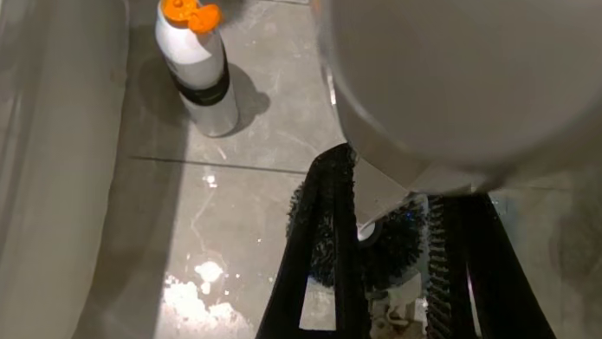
[INFO] depth to pixel (40, 271): 56.7 centimetres
[INFO] viewer distance to pixel (596, 252): 72.8 centimetres
[INFO] depth separation pixel (213, 19) to pixel (136, 277): 21.8 centimetres
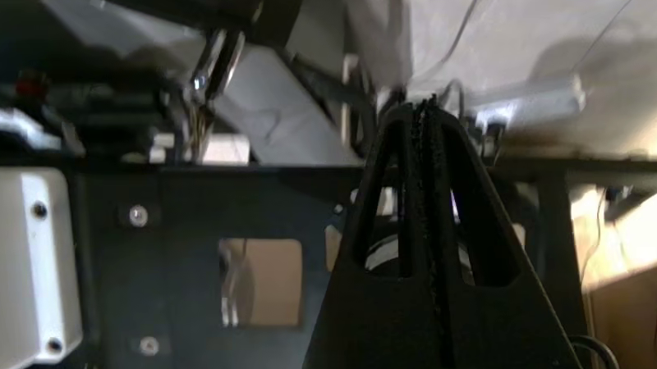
[INFO] depth to pixel (124, 15): 39.7 centimetres
[INFO] viewer distance to pixel (177, 32): 41.1 centimetres
